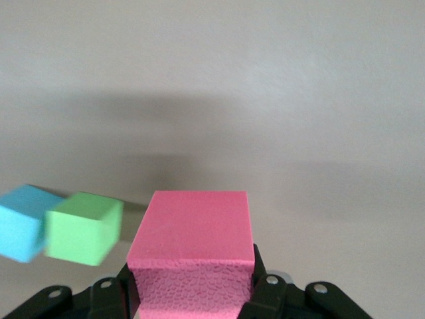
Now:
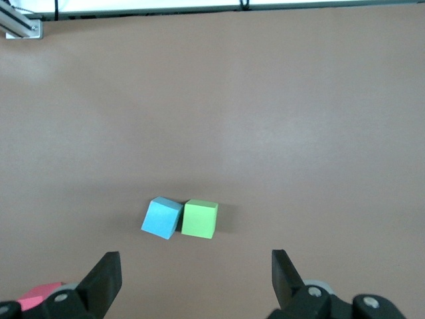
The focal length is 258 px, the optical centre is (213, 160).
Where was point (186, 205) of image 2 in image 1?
[54, 212]
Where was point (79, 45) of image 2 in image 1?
out of view
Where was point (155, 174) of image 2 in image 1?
[17, 148]
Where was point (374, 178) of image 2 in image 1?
[373, 179]
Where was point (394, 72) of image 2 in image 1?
out of view
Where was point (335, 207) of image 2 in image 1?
[305, 219]
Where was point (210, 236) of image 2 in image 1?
[97, 262]
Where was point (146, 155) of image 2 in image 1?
out of view
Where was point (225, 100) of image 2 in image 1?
[134, 20]
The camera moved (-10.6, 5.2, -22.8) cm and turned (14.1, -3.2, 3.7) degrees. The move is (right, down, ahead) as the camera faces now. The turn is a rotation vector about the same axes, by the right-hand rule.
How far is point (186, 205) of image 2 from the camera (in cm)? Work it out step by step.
Match in image 1: (54, 212)
Lens distortion: small
With the camera's turn undone = (54, 212) rotated by (-14.1, 3.2, -3.7) degrees = (66, 291)
Parallax in x = 66 - 186 = -120 px
Pixels from centre = 66 - 213 = -147 px
Depth = (focal length × move right - pixels from centre × move ahead) / parallax = (258 × (-10.6) - (-147) × (-22.8)) / (-120) = (-2734.8 - 3351.6) / (-120) = -6086.4 / (-120) = 50.7 cm
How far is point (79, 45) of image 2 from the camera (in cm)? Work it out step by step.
Match in image 1: out of view, so can't triangulate
Depth by eye ≈ 57.5 cm
